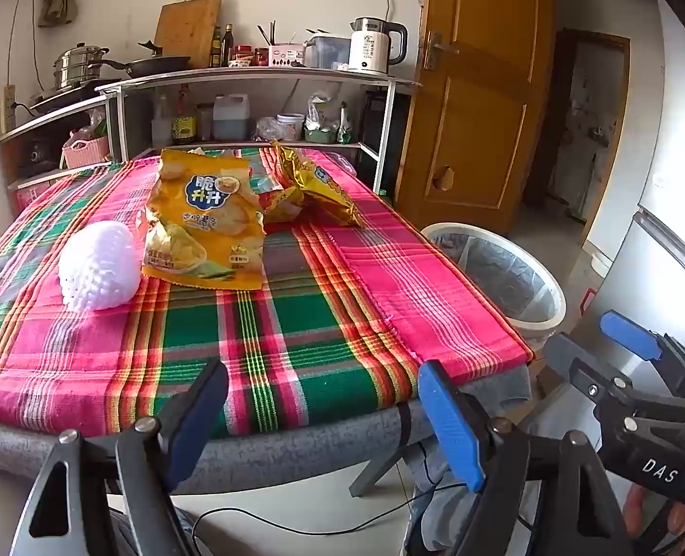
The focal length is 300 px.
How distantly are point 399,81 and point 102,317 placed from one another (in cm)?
110.8

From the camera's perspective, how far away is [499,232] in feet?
5.111

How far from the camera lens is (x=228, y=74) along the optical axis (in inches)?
31.80

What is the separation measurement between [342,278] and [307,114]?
1.339 metres

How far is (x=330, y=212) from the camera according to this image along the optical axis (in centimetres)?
29.6

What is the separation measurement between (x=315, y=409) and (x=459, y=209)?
1.460 metres

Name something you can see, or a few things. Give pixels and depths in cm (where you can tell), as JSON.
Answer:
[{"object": "table", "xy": [307, 338], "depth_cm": 17.6}, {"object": "kettle", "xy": [374, 45], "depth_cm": 79.8}, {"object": "white foam fruit net", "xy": [99, 266]}, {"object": "gold wrapper", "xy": [311, 184], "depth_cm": 27.5}, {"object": "yellow chip bag", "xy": [200, 223], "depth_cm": 20.7}]

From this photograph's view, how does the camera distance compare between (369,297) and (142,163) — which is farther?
(142,163)

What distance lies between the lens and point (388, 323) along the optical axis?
194 millimetres

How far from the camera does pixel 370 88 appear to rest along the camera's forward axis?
49.55 inches

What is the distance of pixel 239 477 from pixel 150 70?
127.3cm

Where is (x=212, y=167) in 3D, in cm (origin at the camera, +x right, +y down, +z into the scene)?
(-11.2, -9.7, 22.8)

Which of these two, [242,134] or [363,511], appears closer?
[363,511]

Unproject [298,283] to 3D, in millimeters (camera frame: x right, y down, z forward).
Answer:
(-33, 4, 221)

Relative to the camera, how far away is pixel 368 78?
913 millimetres

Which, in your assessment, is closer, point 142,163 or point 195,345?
point 195,345

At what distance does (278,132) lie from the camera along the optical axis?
1169mm

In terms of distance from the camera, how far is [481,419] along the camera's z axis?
0.245 ft
